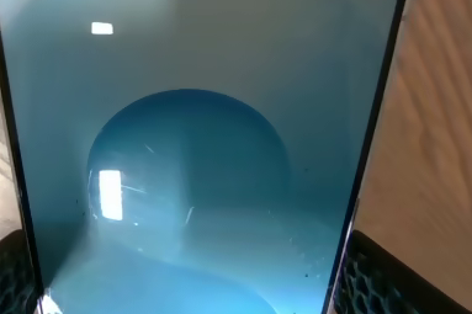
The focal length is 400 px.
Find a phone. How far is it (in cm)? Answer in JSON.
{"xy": [195, 42], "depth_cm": 7.0}
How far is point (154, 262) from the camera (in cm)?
8.9
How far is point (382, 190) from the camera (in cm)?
27.0
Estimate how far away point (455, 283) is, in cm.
33.6
